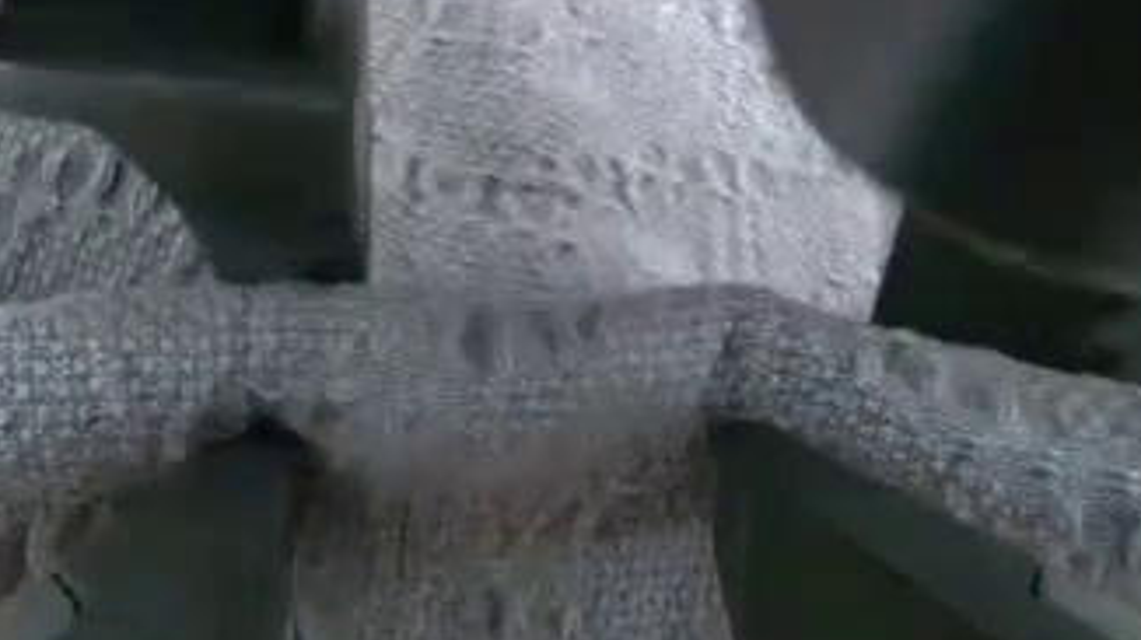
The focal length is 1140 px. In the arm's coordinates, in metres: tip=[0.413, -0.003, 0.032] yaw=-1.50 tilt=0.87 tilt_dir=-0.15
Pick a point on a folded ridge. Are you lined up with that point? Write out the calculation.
Folded ridge: at (481, 368)
Spot straight below the gripper: (520, 476)
Offset right in the picture ≈ -0.005 m
Offset up in the picture ≈ 0.008 m
Picture right, in the arm's axes = (cos(yaw), sin(yaw)) = (cos(-1.50), sin(-1.50)) = (0.071, -0.997)
Picture up, in the arm's axes = (-sin(yaw), cos(yaw)) = (0.997, 0.071)
Move = offset right × picture right + offset up × picture up = -0.005 × (0.071, -0.997) + 0.008 × (0.997, 0.071) = (0.008, 0.006) m
Goal = tip + move = (0.413, -0.003) + (0.008, 0.006) = (0.421, 0.003) m
Length of the move = √(0.008² + 0.006²) = 0.010 m
Lined up (within 0.02 m)? 0.010 < 0.02, so yes
